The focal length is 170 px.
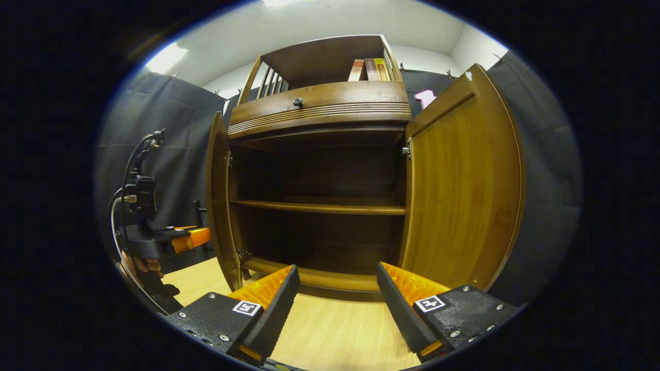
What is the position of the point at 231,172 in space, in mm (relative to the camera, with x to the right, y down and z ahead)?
(-351, -69, 503)

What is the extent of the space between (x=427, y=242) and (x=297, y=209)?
323mm

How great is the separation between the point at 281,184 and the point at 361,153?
1.444 ft

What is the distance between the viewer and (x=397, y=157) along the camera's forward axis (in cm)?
56.7

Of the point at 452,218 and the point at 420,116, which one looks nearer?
the point at 452,218

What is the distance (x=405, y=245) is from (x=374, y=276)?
10.00 inches

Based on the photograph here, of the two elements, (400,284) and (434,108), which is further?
(434,108)

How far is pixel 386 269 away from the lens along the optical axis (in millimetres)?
129

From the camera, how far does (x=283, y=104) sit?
0.407m

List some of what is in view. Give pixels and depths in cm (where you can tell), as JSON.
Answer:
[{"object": "shoe cabinet", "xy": [319, 103], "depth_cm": 38.1}, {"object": "pale wooden counter", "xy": [330, 330]}, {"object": "bare shelf", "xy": [319, 207], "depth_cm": 42.8}]

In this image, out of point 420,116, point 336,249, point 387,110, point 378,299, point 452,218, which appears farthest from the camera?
point 336,249

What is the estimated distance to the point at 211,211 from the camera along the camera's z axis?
258mm

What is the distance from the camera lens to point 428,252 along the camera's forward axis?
0.717ft

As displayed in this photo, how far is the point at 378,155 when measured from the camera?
2.364 feet

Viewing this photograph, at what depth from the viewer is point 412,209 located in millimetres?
321

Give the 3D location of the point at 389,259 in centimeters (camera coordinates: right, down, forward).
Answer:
(24.2, 33.5, 60.3)

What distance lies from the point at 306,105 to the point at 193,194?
101.6 cm

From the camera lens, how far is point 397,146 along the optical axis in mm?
546
